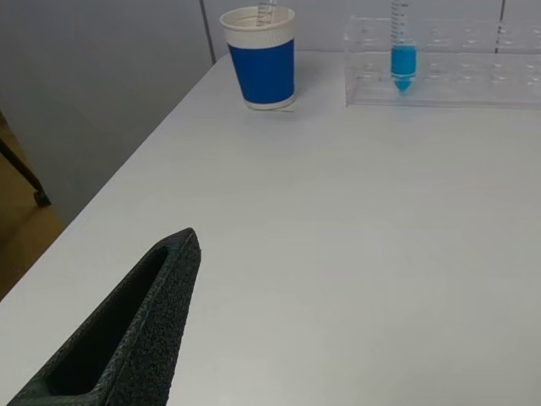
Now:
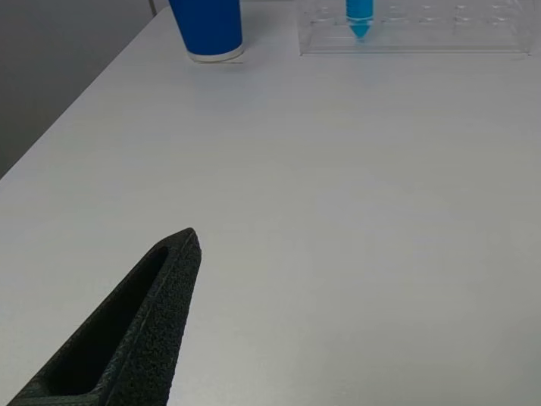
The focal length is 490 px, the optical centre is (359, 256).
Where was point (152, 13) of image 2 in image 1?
[212, 60]
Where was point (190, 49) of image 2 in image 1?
[246, 97]
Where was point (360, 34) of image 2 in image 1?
[402, 88]
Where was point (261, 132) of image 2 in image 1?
[309, 178]
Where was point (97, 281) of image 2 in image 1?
hidden
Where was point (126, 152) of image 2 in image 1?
[188, 192]
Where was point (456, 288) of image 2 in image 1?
[486, 334]
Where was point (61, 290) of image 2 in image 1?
hidden
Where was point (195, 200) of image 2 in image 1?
[249, 240]
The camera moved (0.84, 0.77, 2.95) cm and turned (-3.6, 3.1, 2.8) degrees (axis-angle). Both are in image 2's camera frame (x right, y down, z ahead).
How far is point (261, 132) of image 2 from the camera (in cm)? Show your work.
Same point in image 1: (309, 178)
Lens distortion: small
With the camera's turn undone = (309, 178) rotated by (3.6, -3.1, -2.8) degrees = (277, 149)
Disparity in y = 149 - 132 = 17 px
Pixels from centre = 149 - 256 = -107 px
Depth = (focal length * move down - pixels from centre * move ahead) / disparity = (490 * 0.77 - (-107) * 2.95) / 17 = (377.3 - (-315.65)) / 17 = 692.95 / 17 = 40.8 cm
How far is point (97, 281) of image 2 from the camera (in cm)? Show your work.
Same point in image 1: hidden, so can't triangulate
Depth: about 28.4 cm
